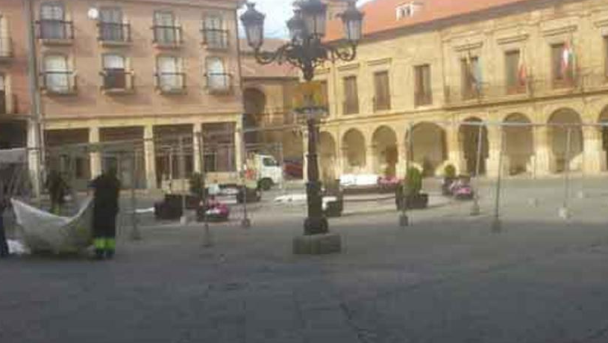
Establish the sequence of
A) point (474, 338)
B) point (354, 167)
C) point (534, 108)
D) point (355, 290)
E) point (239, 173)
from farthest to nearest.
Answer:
point (354, 167)
point (534, 108)
point (239, 173)
point (355, 290)
point (474, 338)

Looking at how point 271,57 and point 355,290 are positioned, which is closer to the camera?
point 355,290

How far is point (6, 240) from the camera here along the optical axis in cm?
1472

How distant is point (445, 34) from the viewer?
42566 millimetres

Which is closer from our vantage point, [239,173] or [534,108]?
[239,173]

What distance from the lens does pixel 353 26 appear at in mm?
12715

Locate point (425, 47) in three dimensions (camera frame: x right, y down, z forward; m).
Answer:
(6.55, -6.67, 43.39)

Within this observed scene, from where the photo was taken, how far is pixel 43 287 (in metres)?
10.4

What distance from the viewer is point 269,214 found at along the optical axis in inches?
896

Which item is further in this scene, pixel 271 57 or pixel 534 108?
pixel 534 108

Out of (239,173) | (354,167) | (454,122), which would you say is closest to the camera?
(454,122)

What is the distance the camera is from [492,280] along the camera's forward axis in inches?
365

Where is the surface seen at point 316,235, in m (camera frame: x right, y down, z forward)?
(0.20, 0.98, 12.47)

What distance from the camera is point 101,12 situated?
130ft

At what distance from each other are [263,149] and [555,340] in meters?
30.0

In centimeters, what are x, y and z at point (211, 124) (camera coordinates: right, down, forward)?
(-498, -253, 4352)

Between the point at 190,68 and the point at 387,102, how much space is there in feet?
37.0

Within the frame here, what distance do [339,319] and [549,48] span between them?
112ft

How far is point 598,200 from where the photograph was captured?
2173 centimetres

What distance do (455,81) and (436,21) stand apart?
3.30 m

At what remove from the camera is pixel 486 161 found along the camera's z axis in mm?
41620

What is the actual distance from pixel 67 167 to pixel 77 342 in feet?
51.4

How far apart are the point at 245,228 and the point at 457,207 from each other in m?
6.46
